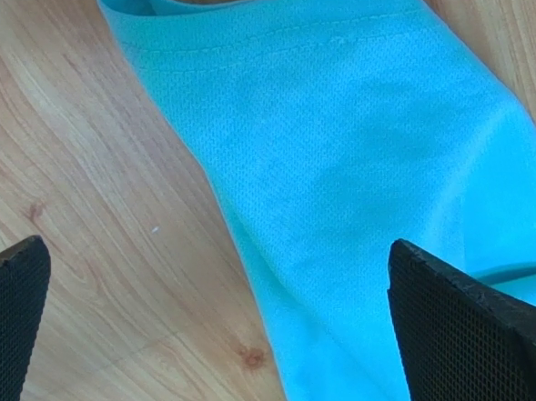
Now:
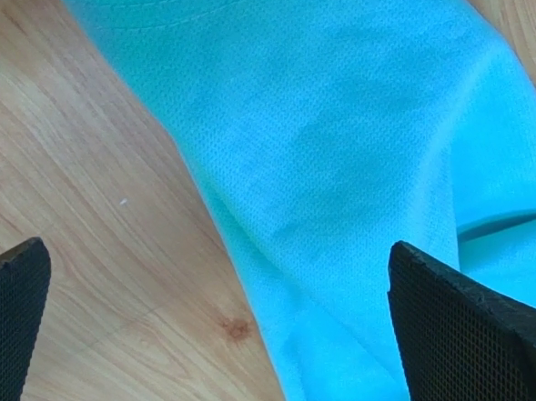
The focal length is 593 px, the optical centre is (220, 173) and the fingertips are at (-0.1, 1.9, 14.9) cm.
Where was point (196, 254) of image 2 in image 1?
[219, 283]
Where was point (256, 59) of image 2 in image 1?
[285, 104]
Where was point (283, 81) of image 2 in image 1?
[309, 125]
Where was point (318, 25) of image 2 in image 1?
[344, 77]
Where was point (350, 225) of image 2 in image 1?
[365, 263]
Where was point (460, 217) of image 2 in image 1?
[472, 264]
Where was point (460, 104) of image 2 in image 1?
[473, 156]
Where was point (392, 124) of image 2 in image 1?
[408, 170]
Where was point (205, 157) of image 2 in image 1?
[233, 190]
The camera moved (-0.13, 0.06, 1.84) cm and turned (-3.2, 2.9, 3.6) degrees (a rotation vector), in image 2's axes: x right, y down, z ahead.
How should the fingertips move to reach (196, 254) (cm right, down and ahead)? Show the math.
In image 1: (219, 283)
Lens distortion: small
Corrected for the turn = (219, 283) rotated by (3.2, -2.9, -3.6) degrees = (195, 250)
Parallax in y = 250 - 254 = -4 px, too small to triangulate
Depth ~ 23.9 cm
Right of the camera = (x - centre x) * depth / focal length = (196 - 220) * 23.9 / 593 = -1.0 cm
Down from the camera = (y - centre y) * depth / focal length = (254 - 173) * 23.9 / 593 = 3.3 cm
From the fingertips = (right, down, depth) - fingertips = (-1.0, 3.3, 23.9) - (-0.1, 1.9, 14.9) = (-0.9, 1.4, 9.0) cm
Between the fingers? no
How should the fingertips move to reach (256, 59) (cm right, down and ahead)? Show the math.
In image 1: (285, 104)
Lens distortion: small
Corrected for the turn = (285, 104) rotated by (3.2, -2.9, -3.6) degrees = (250, 68)
Parallax in y = 68 - 59 = 9 px, too small to triangulate
Depth ~ 18.2 cm
Right of the camera = (x - centre x) * depth / focal length = (256 - 220) * 18.2 / 593 = 1.1 cm
Down from the camera = (y - centre y) * depth / focal length = (59 - 173) * 18.2 / 593 = -3.5 cm
From the fingertips = (right, down, depth) - fingertips = (1.1, -3.5, 18.2) - (-0.1, 1.9, 14.9) = (1.2, -5.4, 3.3) cm
Between the fingers? no
